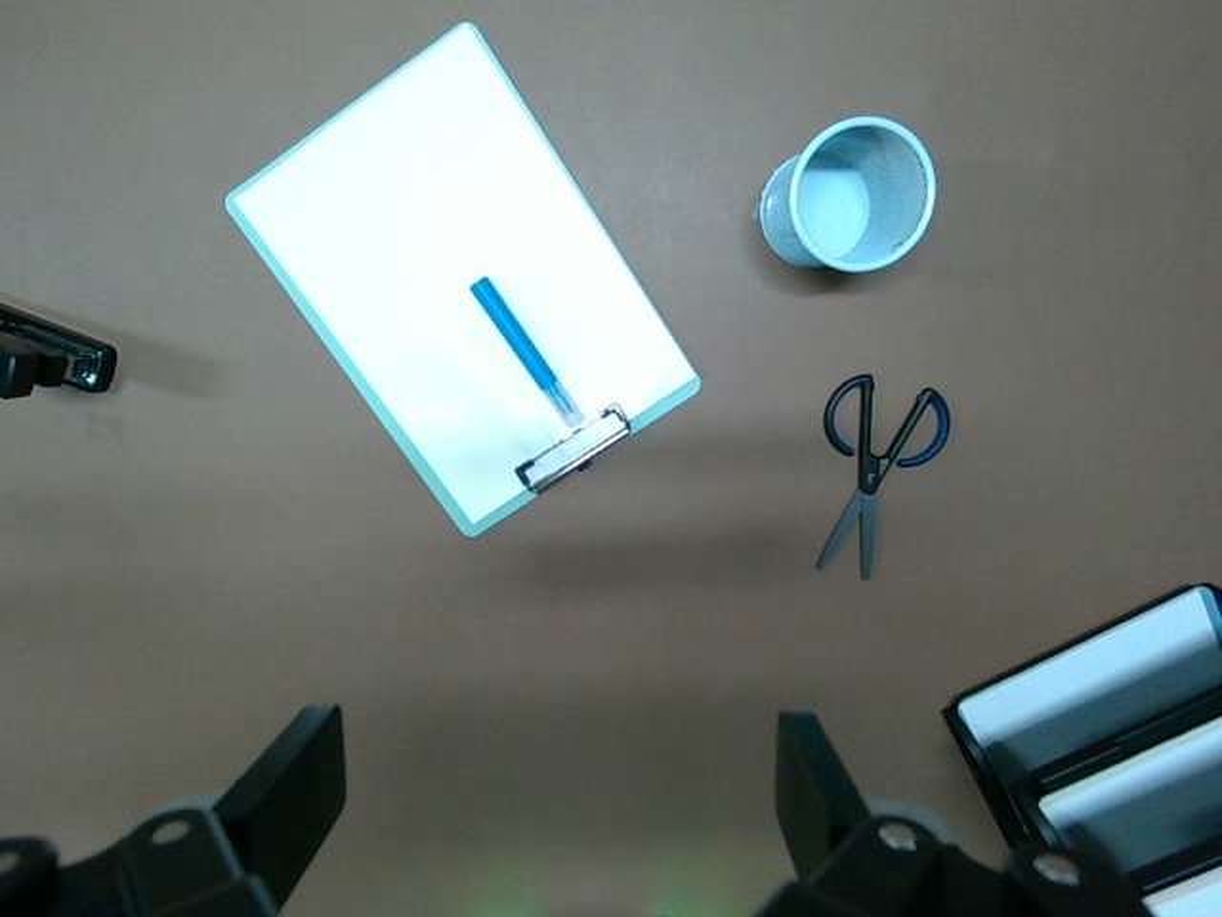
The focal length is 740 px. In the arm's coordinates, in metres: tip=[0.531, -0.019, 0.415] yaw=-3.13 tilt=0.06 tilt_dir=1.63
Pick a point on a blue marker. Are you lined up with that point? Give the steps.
Blue marker: pixel (520, 342)
Spot straight below the gripper: (594, 445)
Gap right in the picture ≈ -0.053 m
Gap up in the picture ≈ 0.079 m
Picture right, in the arm's axes = (cos(yaw), sin(yaw)) = (cos(-3.13), sin(-3.13)) = (-1.000, -0.012)
Picture up, in the arm's axes = (-sin(yaw), cos(yaw)) = (0.012, -1.000)
Move = gap right · picture right + gap up · picture up = -0.053 · (-1.000, -0.012) + 0.079 · (0.012, -1.000) = (0.054, -0.078) m
Goal = tip + move = (0.531, -0.019) + (0.054, -0.078) = (0.585, -0.097) m
Distance to move = √(0.054² + (-0.078)²) = 0.095 m
Lined up (within 0.02 m)? 0.095 ≥ 0.02, so no
